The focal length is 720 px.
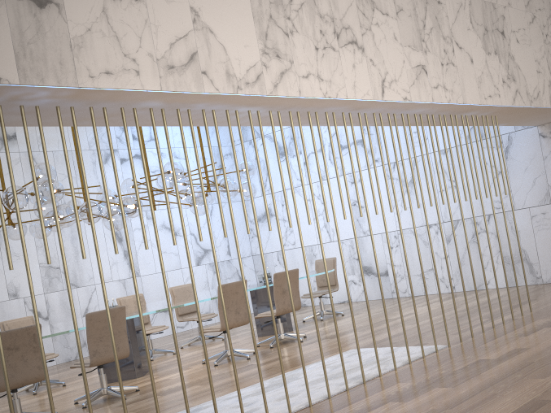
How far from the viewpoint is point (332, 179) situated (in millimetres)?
14343

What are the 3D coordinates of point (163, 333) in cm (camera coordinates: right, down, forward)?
(-219, 250, 1416)

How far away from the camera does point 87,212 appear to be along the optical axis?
8.76 metres

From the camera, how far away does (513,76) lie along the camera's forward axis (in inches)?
344

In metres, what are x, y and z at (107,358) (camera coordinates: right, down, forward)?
(-1.81, 1.64, 7.81)

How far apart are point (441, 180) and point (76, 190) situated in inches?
260

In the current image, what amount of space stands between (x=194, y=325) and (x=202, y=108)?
9.60 meters

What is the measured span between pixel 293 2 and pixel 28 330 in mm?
4069

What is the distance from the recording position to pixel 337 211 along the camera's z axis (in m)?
14.3

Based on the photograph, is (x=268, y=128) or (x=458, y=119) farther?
(x=268, y=128)

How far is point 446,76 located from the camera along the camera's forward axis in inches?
299

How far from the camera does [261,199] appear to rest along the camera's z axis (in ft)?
51.8

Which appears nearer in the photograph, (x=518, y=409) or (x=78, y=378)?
(x=518, y=409)

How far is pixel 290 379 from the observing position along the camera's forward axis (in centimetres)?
705

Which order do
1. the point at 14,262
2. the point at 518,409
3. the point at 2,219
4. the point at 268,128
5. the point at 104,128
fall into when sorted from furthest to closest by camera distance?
the point at 268,128 > the point at 104,128 > the point at 14,262 > the point at 518,409 > the point at 2,219

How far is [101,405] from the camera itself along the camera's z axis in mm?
7663

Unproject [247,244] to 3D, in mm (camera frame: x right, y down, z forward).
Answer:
(-632, 847, 16090)

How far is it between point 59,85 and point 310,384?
11.9 ft

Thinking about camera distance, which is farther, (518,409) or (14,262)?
(14,262)

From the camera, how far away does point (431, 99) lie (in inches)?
288

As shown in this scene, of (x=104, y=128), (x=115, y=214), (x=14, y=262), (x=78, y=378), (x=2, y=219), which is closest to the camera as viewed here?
(x=2, y=219)

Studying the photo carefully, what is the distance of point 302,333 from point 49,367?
4.80 meters

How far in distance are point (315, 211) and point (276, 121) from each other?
1.12 metres
